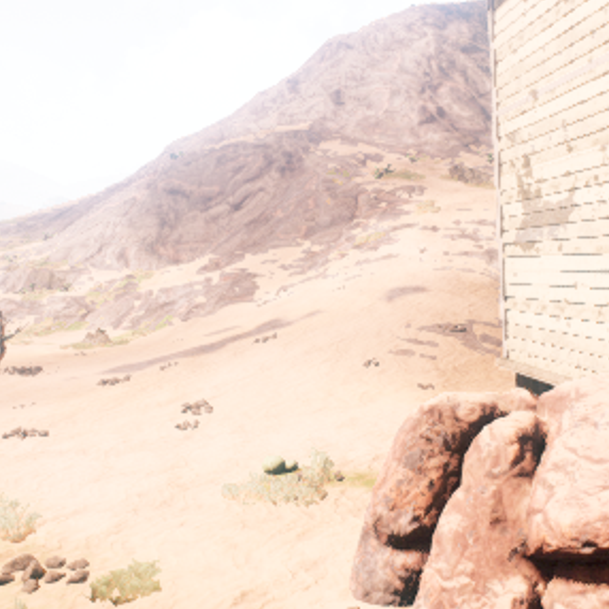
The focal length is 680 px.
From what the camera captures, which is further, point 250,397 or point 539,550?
point 250,397

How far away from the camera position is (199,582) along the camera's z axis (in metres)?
6.13

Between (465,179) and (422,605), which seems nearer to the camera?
(422,605)

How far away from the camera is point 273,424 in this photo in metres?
12.0

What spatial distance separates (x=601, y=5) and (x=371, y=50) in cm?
4694

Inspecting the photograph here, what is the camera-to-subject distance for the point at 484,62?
51.3 metres

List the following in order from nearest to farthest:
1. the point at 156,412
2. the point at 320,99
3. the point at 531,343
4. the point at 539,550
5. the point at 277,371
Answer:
the point at 539,550 → the point at 531,343 → the point at 156,412 → the point at 277,371 → the point at 320,99

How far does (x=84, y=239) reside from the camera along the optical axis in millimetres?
39783

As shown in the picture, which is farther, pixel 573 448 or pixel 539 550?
pixel 573 448

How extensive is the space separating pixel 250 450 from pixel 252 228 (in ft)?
79.8

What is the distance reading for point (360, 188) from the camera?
1291 inches

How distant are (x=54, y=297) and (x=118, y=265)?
15.8 feet

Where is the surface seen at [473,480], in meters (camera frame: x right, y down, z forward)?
(1.30, 1.34, 5.31)

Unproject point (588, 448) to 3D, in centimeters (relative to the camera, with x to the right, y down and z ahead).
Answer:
(203, 101, 493)

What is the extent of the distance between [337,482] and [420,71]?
148 feet

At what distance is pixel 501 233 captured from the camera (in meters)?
11.1

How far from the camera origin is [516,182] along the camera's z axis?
10489 mm

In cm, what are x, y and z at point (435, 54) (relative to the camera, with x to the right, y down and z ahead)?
(983, -1886, 5039)

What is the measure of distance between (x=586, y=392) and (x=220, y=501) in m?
4.54

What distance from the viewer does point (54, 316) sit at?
102 feet

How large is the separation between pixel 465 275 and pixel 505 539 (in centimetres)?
1685

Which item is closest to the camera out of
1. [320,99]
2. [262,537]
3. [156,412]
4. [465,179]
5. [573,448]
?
[573,448]

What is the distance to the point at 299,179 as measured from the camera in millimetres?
35590
